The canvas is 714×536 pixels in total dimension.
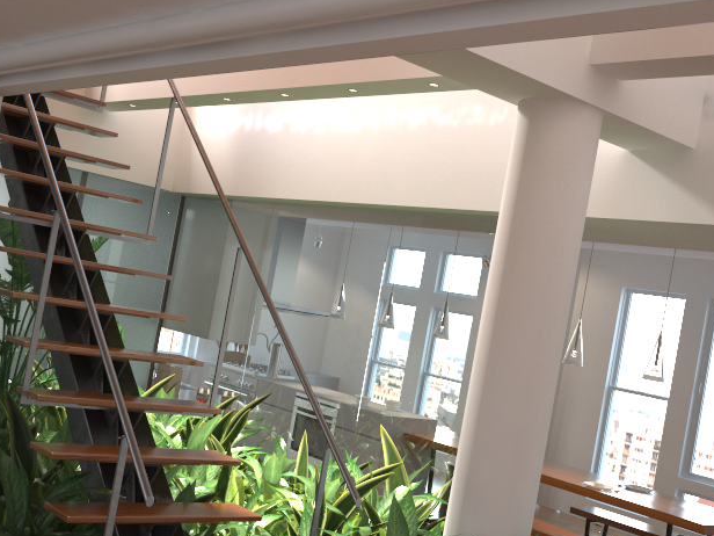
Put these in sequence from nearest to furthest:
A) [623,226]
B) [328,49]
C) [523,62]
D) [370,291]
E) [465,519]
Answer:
1. [328,49]
2. [523,62]
3. [465,519]
4. [623,226]
5. [370,291]

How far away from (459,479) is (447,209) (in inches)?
73.6

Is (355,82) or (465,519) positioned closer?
(465,519)

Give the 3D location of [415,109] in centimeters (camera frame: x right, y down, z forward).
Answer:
(32, -86, 559)

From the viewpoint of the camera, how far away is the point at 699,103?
4.19 m

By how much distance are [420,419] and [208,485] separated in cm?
123

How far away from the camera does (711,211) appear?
4087 millimetres

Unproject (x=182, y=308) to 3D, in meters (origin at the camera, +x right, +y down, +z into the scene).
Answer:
(-1.24, 0.29, 7.43)

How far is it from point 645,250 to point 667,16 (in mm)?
6597

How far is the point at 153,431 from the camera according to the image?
523 centimetres

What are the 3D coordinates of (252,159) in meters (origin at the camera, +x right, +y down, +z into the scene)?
(-0.68, -0.70, 6.77)

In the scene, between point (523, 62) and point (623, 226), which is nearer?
point (523, 62)

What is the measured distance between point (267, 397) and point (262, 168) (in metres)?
1.49

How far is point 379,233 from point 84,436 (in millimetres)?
2410

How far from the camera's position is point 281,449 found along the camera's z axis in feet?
19.2

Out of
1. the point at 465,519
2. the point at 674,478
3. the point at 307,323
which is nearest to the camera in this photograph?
the point at 465,519

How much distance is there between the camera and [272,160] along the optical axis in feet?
21.6

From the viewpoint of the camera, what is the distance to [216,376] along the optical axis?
428cm

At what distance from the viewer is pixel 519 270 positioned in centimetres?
375

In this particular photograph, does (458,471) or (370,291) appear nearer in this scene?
(458,471)

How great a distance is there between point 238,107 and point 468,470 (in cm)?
391

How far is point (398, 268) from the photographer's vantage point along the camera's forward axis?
5.72 metres

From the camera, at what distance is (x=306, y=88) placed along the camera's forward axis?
513 cm
